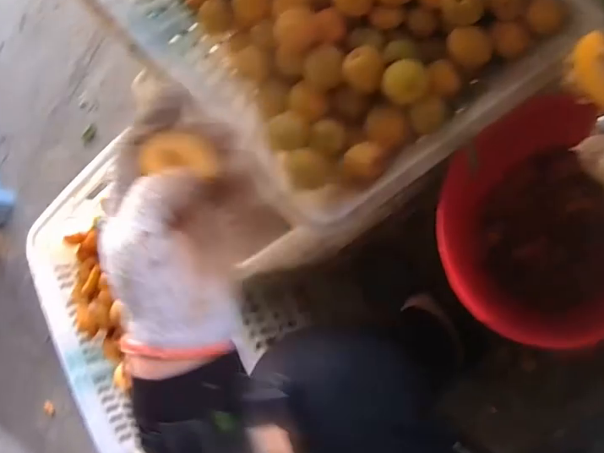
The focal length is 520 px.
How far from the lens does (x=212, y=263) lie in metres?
0.297

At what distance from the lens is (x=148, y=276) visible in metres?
0.256

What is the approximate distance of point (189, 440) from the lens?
26.9 centimetres

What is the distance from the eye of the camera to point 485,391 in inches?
28.18

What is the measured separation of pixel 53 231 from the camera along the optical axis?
0.818m

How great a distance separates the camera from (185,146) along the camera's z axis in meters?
0.300

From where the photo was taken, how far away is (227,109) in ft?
1.642

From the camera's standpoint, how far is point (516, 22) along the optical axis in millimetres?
446

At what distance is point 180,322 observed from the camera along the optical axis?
263mm

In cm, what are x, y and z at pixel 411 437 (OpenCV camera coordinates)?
(9.6, 19.4, 44.0)
